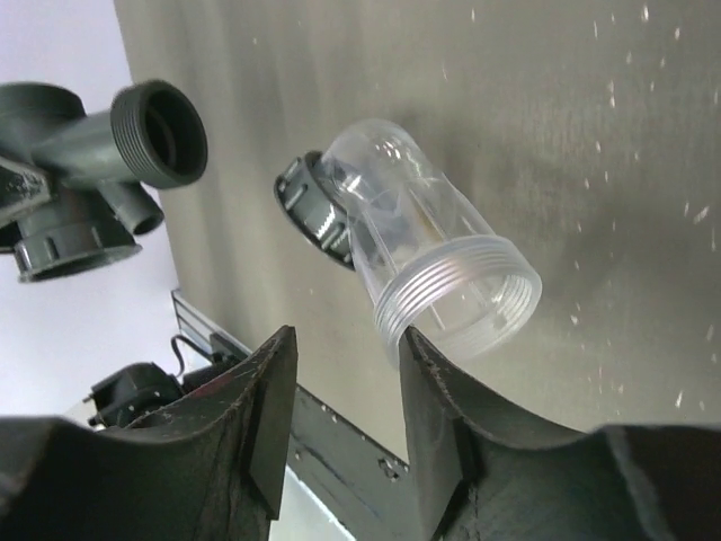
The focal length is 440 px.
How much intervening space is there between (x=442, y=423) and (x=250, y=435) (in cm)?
3.5

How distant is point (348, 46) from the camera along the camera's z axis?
235 millimetres

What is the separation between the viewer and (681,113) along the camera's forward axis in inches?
4.96

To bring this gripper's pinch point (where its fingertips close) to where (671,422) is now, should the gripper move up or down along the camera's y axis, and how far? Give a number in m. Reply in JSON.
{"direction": "down", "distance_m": 0.030}

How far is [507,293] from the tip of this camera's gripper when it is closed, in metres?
0.056

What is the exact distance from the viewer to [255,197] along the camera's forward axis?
38.2 centimetres

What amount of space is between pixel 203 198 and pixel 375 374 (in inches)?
12.39

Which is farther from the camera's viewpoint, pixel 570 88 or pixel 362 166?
pixel 362 166

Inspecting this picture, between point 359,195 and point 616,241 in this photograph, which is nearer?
point 616,241

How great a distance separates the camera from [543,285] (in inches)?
6.95

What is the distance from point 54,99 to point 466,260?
10.19 inches

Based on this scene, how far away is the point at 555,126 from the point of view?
0.512ft

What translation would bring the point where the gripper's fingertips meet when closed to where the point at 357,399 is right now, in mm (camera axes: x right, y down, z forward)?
(2, 72, 177)

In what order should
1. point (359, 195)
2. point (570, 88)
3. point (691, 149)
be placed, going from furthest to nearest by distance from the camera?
point (359, 195)
point (570, 88)
point (691, 149)

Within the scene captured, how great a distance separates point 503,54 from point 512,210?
2.33 inches

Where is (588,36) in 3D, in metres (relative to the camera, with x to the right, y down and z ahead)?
(0.073, -0.076, 0.140)

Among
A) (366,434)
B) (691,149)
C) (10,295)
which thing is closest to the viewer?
(691,149)

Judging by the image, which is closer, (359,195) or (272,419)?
(272,419)

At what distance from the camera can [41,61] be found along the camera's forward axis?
1.954 feet

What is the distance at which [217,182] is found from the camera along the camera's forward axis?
44.7cm

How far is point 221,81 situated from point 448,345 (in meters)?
0.331

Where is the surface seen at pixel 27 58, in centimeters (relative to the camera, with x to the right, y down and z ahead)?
(-44.7, -29.1, 58.7)

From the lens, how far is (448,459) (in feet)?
0.242

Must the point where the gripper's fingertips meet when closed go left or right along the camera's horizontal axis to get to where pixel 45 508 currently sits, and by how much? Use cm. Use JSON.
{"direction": "left", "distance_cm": 2.0}

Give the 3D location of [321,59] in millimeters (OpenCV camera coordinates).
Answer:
(-23, -125, 256)

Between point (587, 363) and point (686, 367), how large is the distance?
0.110 feet

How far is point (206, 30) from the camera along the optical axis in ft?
1.241
